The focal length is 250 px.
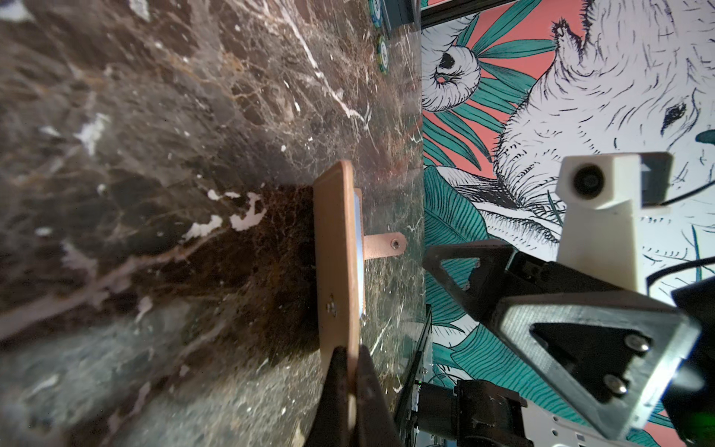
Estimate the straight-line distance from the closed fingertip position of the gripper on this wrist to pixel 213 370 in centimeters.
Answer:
5.2

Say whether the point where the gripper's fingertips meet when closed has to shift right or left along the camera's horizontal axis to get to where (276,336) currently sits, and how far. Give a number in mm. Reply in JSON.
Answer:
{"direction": "left", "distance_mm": 37}

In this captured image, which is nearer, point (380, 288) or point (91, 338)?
point (91, 338)

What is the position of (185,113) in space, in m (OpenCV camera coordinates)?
(-0.058, -0.034, 0.088)

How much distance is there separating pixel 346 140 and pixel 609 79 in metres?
0.675

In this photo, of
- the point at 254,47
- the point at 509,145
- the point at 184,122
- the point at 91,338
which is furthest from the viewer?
the point at 509,145

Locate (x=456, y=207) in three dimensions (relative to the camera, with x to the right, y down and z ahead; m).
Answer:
(0.280, -0.021, 0.660)

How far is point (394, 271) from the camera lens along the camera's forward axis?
349mm

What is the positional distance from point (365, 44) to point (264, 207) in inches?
8.51

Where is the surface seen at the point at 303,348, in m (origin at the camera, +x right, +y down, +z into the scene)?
(-0.028, 0.074, 0.149)

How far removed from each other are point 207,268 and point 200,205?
2.2cm

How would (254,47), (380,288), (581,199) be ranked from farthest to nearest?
(380,288) → (581,199) → (254,47)

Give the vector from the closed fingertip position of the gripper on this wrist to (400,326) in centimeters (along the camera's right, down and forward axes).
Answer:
(7.7, 10.4, 28.3)

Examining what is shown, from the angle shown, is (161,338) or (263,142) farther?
(263,142)

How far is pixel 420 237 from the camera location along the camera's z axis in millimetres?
553

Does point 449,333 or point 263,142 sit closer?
point 263,142

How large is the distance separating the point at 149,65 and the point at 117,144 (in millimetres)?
26

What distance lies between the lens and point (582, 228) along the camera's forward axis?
165 mm

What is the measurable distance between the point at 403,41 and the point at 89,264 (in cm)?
48.9

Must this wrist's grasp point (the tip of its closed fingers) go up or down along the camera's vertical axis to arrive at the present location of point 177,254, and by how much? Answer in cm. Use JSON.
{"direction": "up", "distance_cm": 3.9}

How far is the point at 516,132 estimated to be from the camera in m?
0.602

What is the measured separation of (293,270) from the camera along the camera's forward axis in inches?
5.54

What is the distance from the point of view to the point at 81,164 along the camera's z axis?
64 mm

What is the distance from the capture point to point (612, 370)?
12.2 cm

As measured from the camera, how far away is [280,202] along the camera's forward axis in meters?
0.133

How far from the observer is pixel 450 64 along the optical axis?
66.0 cm

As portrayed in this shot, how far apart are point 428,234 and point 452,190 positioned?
0.125 metres
